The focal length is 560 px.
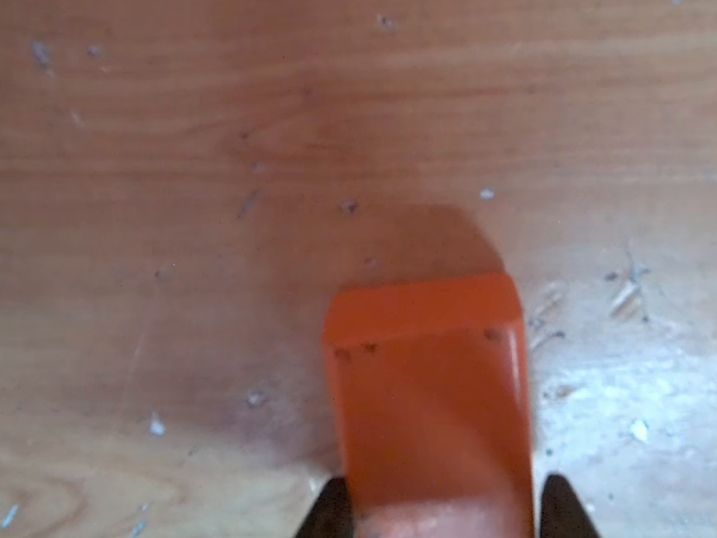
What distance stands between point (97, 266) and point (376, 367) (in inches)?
1.86

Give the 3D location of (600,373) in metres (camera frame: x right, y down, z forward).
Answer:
(0.043, 0.017, 0.096)

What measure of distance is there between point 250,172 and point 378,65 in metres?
0.025

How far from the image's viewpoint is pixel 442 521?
3.57 inches

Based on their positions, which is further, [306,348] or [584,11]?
[306,348]

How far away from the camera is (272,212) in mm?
89

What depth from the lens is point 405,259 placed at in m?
0.091

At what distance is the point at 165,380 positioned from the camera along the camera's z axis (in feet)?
0.339

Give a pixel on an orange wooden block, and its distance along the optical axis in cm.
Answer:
[429,398], 8.3 cm

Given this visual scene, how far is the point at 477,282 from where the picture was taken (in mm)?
88

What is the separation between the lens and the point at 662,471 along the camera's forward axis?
10.3cm

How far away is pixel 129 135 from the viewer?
0.087 metres

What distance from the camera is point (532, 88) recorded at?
3.07 inches

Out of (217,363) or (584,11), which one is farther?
(217,363)

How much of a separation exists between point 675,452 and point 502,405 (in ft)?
0.146

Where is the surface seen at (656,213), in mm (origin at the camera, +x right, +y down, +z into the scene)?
(48, -8, 84)
